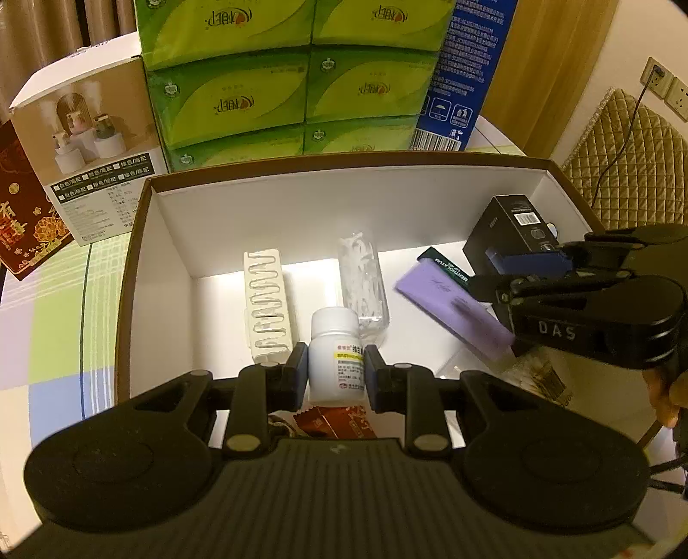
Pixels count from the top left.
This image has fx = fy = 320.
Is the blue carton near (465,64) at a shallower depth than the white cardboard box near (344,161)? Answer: no
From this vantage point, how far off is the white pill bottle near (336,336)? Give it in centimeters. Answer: 15 cm
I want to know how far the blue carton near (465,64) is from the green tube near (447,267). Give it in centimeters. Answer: 23 cm
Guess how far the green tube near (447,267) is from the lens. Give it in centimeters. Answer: 29 cm
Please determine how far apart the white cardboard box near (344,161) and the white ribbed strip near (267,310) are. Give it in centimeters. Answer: 11 cm
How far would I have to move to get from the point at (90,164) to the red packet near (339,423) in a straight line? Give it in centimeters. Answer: 30 cm
